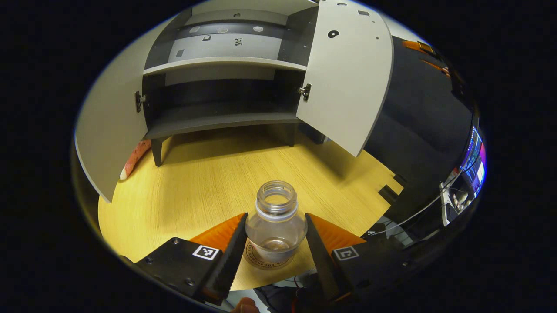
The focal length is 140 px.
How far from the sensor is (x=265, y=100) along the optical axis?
1.792 ft

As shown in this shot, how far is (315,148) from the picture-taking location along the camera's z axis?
508 mm

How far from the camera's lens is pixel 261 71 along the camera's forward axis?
47.9 cm

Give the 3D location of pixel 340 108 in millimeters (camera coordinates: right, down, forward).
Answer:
(140, -125, 269)

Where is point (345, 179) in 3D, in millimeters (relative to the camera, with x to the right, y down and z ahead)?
(204, 74, 382)

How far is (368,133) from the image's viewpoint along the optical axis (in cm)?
22.5

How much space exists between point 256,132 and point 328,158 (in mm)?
296

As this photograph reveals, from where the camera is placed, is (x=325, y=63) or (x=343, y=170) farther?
(x=343, y=170)

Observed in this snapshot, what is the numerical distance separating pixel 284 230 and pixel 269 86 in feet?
2.022

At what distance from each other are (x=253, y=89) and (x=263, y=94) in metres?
0.055

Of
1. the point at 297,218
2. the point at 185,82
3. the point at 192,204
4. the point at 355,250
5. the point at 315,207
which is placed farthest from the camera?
the point at 185,82

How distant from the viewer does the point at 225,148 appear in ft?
1.387

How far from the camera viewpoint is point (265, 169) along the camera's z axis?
37.0 cm

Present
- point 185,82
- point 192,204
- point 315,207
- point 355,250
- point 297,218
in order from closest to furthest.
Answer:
point 355,250, point 297,218, point 192,204, point 315,207, point 185,82

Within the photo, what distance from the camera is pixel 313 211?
27.9cm

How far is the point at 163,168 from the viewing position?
29.9cm

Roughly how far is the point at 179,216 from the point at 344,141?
1.301ft

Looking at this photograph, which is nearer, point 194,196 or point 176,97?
point 194,196

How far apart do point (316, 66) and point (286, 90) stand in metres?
0.167

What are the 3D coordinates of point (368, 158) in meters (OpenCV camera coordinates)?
(0.397, -0.002, 0.518)

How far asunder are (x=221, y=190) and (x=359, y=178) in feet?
1.351

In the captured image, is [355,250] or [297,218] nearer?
[355,250]

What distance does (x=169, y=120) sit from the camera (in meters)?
0.305
